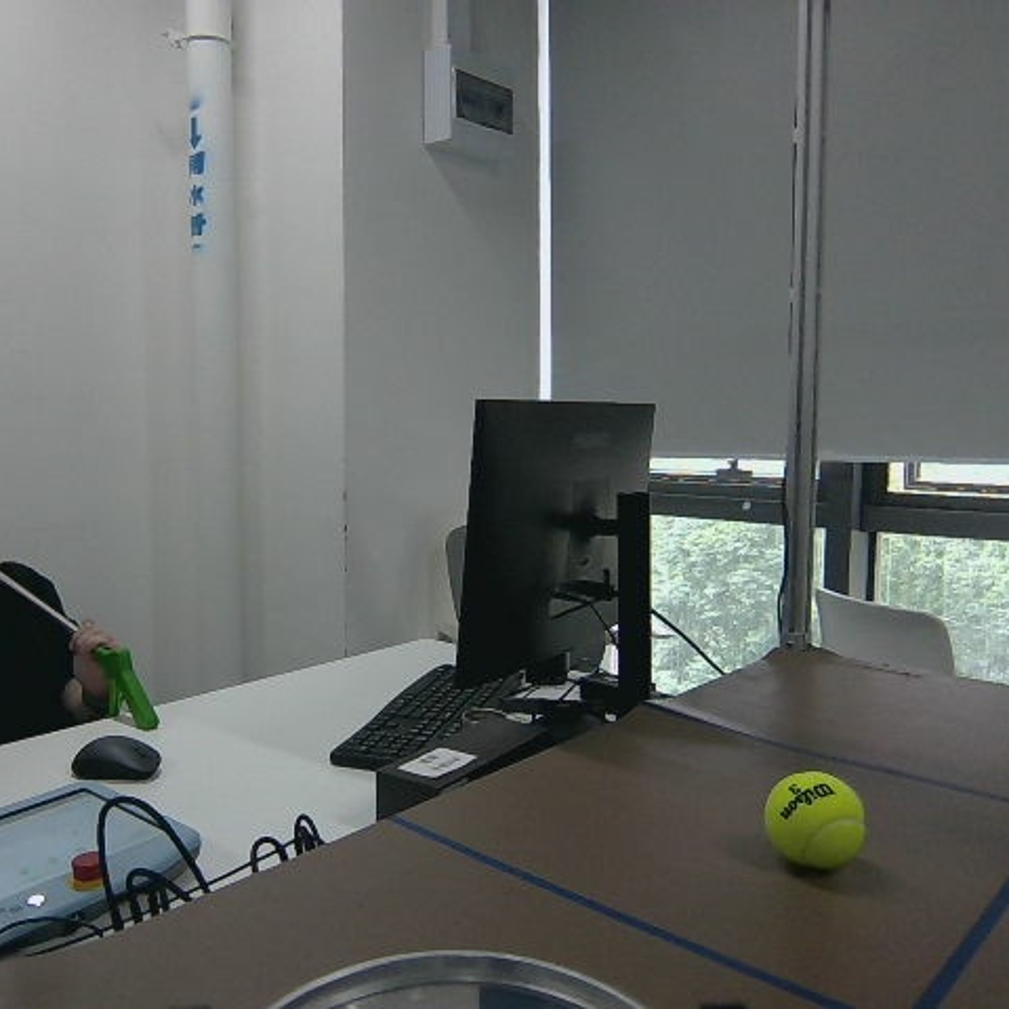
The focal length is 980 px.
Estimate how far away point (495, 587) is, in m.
1.076
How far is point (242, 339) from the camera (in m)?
2.645
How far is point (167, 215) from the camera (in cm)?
279.2
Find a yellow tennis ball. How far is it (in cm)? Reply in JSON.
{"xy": [812, 814], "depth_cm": 69.7}
